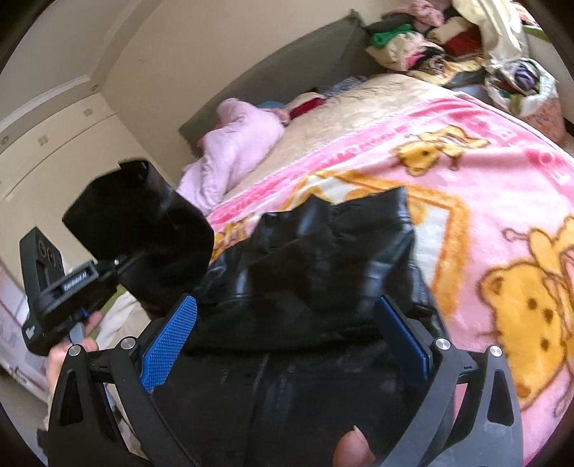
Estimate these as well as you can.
(1) How far is the surface at [325, 124] from me, looking through this camera?
Solution: Roughly 0.956 m.
(2) Is the lilac duvet near [237, 151] located more distant from the camera compared to the surface at [377, 382]? True or false?
Solution: True.
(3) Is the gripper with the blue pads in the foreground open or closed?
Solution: Open
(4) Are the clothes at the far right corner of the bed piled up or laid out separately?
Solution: Piled up
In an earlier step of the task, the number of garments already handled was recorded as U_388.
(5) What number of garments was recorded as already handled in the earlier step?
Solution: U_388 garments
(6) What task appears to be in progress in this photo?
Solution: Handling or folding clothing on a bed
(7) Which has the lower depth value, the surface at [447, 188] or the surface at [192, 199]?
Solution: The surface at [447, 188].
